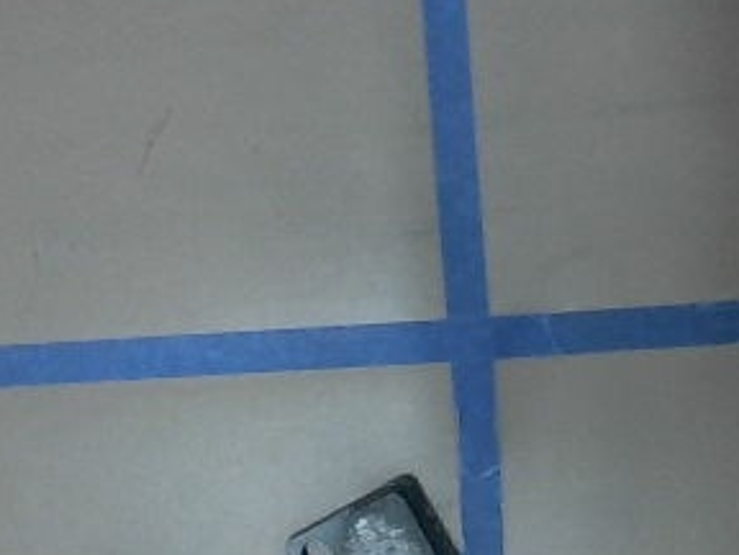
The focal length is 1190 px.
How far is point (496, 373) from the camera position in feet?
0.907

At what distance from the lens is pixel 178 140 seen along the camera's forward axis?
287 millimetres

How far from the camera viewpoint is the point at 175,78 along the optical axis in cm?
28.7

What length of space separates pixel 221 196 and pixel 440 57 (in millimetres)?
60

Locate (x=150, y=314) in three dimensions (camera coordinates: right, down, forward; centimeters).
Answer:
(-5.1, 0.9, 29.0)

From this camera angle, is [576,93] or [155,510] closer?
[576,93]

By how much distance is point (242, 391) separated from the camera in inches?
11.30

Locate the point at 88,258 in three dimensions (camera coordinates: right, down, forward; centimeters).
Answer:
(-6.5, -0.4, 29.2)

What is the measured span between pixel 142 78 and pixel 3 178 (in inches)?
1.61

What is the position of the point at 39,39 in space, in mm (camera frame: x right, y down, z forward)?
(-75, -54, 292)

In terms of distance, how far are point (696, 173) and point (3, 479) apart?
0.592 feet

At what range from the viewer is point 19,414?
297 millimetres

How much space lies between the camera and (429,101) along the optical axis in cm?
27.7

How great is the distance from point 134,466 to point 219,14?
10.8 cm

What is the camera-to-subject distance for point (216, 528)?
0.289m

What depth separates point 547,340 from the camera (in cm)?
27.4

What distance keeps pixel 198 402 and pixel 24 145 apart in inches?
2.83

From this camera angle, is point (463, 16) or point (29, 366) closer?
point (463, 16)

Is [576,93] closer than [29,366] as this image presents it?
Yes

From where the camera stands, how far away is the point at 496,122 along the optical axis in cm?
27.5

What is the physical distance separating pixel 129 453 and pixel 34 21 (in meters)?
0.102
